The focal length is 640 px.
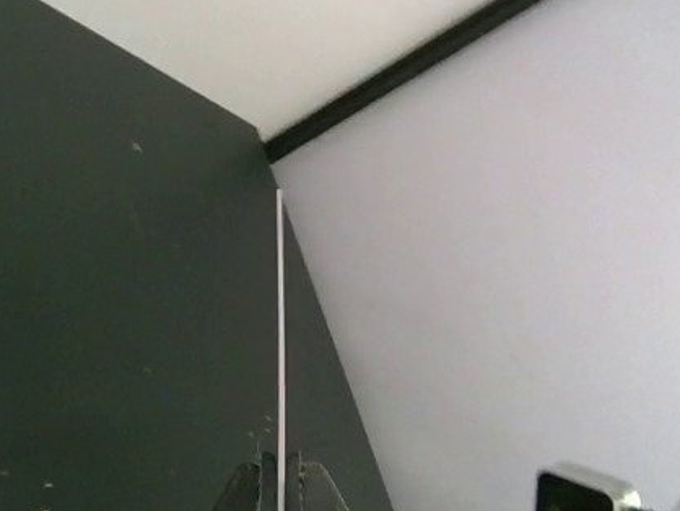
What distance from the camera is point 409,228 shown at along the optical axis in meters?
0.903

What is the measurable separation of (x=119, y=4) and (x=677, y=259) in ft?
2.223

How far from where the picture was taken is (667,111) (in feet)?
2.580

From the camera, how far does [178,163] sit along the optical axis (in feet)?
2.296

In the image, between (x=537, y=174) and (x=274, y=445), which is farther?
(x=537, y=174)

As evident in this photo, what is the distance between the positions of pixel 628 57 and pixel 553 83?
87 millimetres

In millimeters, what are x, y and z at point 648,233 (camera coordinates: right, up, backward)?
(355, 25, -775)

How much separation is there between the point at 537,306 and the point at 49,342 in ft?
1.939

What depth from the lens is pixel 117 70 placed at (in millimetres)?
675

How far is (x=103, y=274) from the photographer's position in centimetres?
50.9

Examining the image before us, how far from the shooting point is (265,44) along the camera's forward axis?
805 mm

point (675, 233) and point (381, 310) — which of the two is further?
point (381, 310)

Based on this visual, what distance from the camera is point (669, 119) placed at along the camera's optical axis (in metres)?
0.784

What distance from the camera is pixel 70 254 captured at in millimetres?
484

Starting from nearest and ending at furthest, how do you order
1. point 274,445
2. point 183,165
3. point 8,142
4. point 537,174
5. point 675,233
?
point 8,142 < point 274,445 < point 183,165 < point 675,233 < point 537,174

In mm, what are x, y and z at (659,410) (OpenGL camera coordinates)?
(355, -174, -741)

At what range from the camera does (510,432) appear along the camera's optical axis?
31.71 inches

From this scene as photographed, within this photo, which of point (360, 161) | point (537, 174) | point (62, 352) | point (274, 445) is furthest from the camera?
point (360, 161)

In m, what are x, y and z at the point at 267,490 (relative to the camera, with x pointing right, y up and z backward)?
(-0.009, -0.029, -0.079)

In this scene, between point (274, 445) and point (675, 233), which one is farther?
point (675, 233)

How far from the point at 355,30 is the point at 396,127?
157 millimetres

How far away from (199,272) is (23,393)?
266mm
